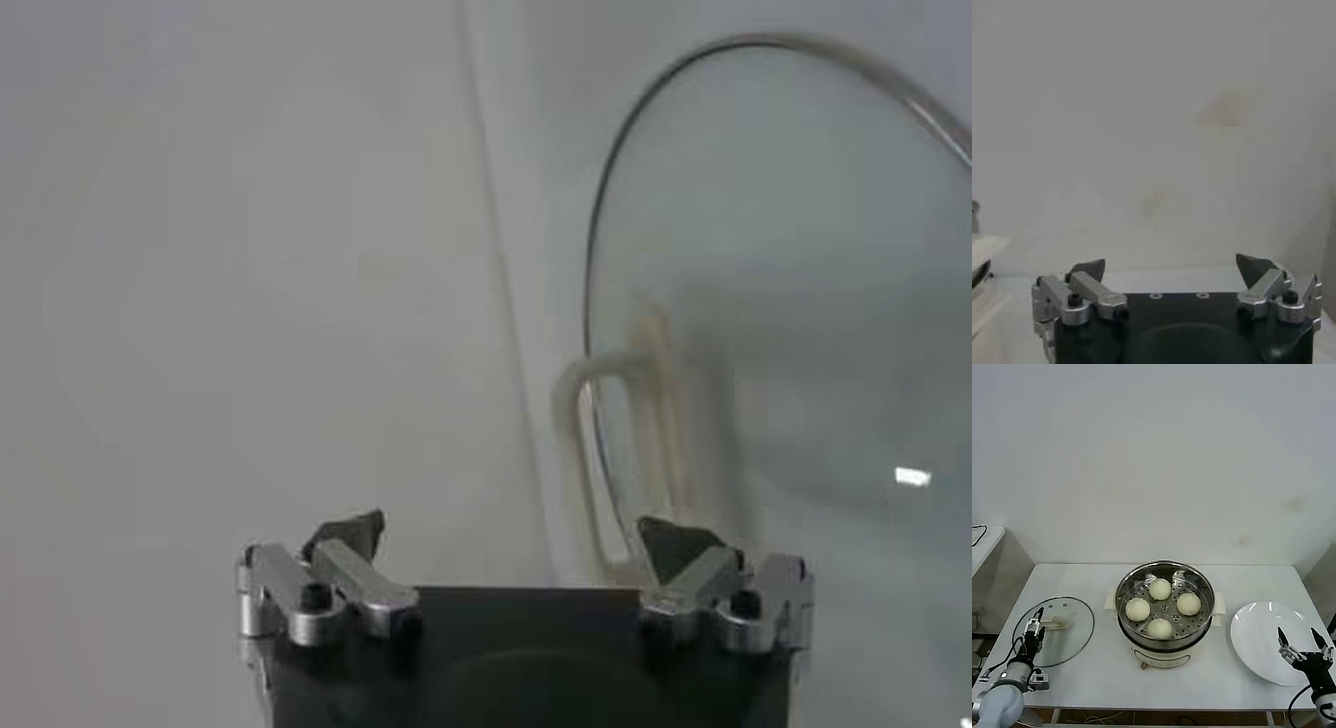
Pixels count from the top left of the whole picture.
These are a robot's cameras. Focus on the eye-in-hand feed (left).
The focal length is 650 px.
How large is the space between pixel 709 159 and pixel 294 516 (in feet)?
1.480

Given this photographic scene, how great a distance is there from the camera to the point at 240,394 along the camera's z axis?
536 millimetres

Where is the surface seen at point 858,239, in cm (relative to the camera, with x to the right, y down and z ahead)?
(9.9, -3.3, 17.1)

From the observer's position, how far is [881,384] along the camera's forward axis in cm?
17.3

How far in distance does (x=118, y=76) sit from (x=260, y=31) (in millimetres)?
112

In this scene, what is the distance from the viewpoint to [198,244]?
1.703 ft

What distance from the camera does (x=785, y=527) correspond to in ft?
0.742

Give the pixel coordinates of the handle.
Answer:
[610, 460]

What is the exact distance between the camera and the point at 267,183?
524mm

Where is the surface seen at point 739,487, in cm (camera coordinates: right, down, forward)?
(9.7, 4.7, 24.9)

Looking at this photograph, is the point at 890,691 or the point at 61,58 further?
the point at 61,58

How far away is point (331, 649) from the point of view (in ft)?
0.470

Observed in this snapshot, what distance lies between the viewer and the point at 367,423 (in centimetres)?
55.6

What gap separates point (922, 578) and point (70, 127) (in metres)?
0.590

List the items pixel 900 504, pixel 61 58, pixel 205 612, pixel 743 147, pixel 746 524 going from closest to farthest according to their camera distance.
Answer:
pixel 900 504 → pixel 743 147 → pixel 746 524 → pixel 61 58 → pixel 205 612

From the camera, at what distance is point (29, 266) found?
19.61 inches

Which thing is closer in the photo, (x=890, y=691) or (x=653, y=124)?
(x=890, y=691)

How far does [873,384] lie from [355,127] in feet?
1.506
